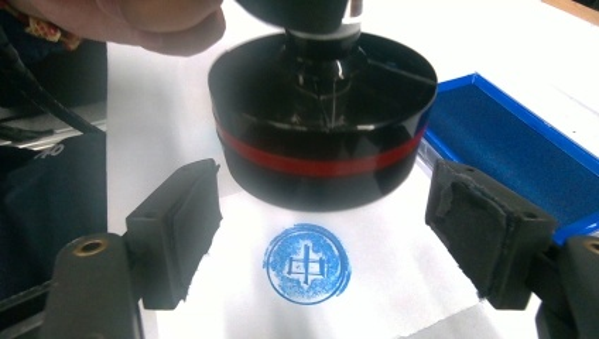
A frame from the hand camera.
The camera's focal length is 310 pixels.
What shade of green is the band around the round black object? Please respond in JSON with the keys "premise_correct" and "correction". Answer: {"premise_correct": false, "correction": "The band around the round black object is red, not green."}
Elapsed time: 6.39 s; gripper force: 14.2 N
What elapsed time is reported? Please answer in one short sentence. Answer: The reported elapsed time is 6.39 s.
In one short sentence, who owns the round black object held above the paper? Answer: The photo cannot show who owns it.
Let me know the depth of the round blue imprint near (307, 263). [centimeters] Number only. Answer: 15.6
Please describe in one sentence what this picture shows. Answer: A hand holds a round black object resembling a stamp above white paper bearing a blue mark, with two dark gripper fingers in the foreground and a blue-rimmed pad or tray to the right.
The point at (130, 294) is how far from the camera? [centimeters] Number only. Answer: 5.2
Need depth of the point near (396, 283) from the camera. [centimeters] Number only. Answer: 15.0
